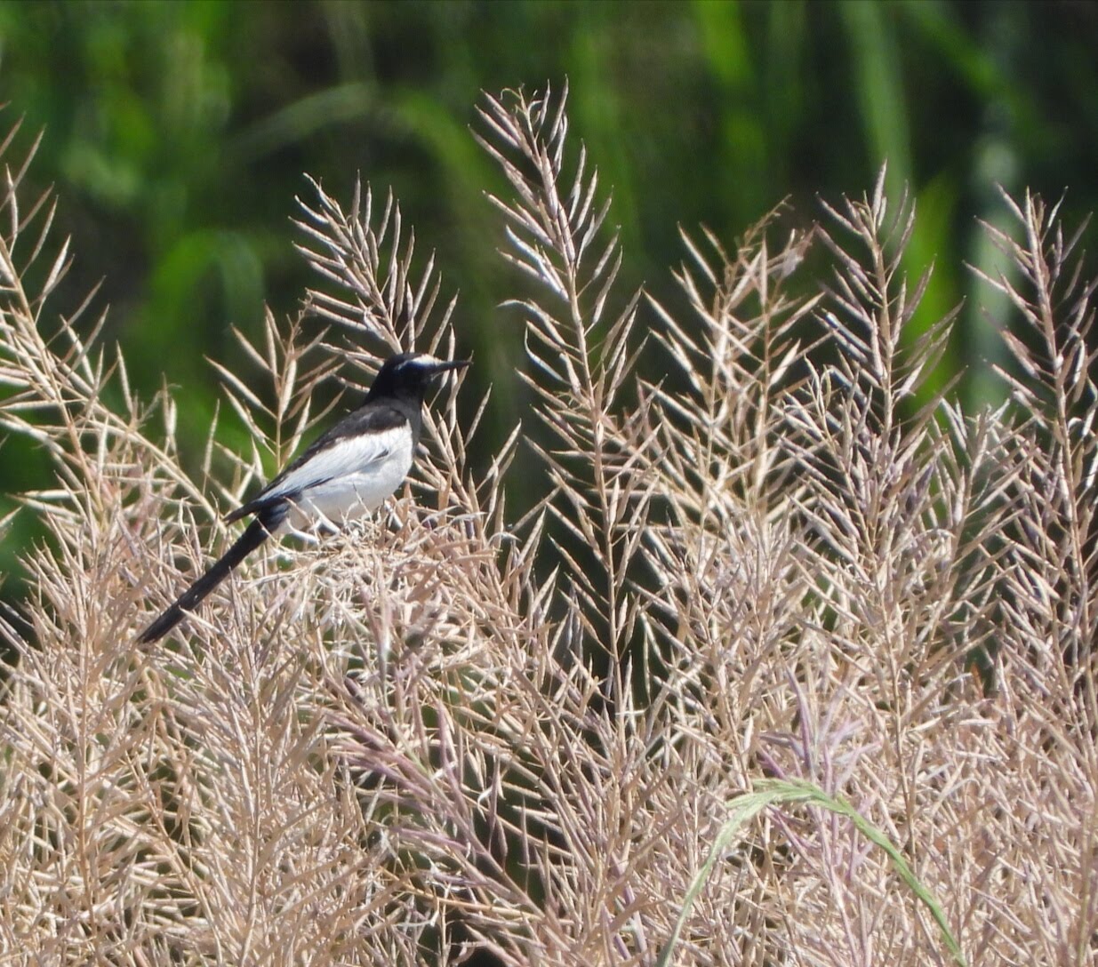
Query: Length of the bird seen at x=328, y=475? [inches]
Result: In the real world, the longest dimension of the bird seen at x=328, y=475 is about 7.9 inches.
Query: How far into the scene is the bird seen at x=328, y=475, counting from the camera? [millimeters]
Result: From the viewpoint of this photo, the bird seen at x=328, y=475 is 1235 millimeters away.
